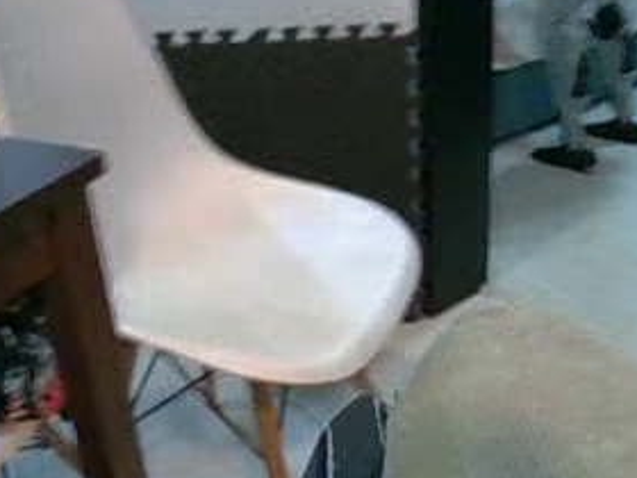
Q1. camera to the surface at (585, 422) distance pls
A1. 0.084 m.

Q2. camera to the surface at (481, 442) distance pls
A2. 0.084 m.

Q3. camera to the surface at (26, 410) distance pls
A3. 0.980 m.

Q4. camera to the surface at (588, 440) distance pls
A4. 0.082 m.

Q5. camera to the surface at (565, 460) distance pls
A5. 0.080 m.

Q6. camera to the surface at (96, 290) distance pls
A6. 0.775 m.

